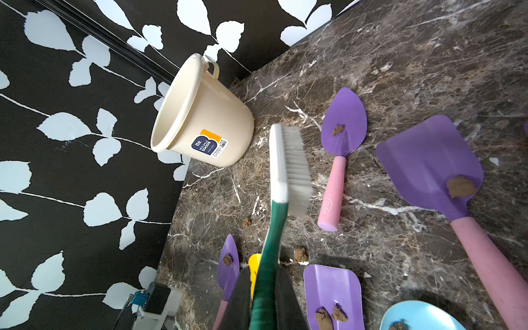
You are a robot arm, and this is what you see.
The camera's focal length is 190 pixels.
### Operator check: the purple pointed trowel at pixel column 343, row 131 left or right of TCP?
Right.

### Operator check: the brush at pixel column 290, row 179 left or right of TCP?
Right.

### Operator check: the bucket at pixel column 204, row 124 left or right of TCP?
Left.

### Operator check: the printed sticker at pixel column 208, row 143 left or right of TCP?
Left.

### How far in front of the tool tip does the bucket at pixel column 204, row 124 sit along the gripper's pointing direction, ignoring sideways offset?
30 cm.

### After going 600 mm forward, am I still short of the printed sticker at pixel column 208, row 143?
No.

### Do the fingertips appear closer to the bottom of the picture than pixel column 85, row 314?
No.

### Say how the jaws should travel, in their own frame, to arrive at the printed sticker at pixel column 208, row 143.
12 cm to the left; 4 cm down; 31 cm forward.

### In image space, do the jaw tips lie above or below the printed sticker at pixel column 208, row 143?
Below.

